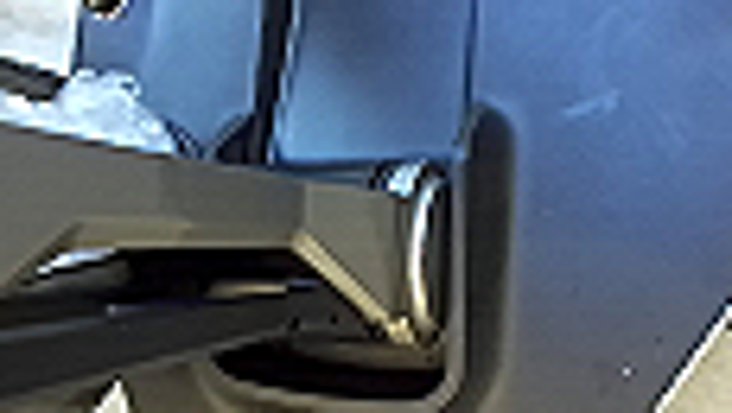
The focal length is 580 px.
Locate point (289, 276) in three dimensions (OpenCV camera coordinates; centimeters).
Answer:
(-4.1, 3.8, 31.8)

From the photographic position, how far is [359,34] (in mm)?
513

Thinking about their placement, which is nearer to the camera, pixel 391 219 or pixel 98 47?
pixel 391 219

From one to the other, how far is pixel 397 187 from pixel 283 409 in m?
0.214

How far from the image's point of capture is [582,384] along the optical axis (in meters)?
0.364

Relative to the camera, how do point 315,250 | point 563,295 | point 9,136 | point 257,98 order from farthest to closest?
point 257,98
point 563,295
point 315,250
point 9,136

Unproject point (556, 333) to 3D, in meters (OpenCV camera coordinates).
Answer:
(0.129, 0.086, 0.374)

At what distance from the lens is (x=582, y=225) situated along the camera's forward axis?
38.1cm

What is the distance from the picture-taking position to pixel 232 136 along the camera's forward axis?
52.9 centimetres

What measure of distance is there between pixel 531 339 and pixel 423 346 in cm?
7.4

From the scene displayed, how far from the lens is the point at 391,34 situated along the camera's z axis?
49.7 cm

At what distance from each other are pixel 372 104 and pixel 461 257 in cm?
17.0

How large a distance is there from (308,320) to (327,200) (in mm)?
66

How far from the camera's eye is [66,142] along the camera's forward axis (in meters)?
0.184

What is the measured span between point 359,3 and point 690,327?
0.374 metres

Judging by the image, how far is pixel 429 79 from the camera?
1.527 ft

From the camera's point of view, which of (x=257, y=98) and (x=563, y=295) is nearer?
(x=563, y=295)

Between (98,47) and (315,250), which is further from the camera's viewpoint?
(98,47)

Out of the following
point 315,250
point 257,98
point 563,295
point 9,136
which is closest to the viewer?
point 9,136

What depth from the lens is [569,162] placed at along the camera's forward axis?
392mm

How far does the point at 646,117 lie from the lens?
1.242 ft

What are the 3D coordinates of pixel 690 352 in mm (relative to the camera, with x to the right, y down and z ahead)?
(203, 92, 338)

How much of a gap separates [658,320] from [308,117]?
329mm
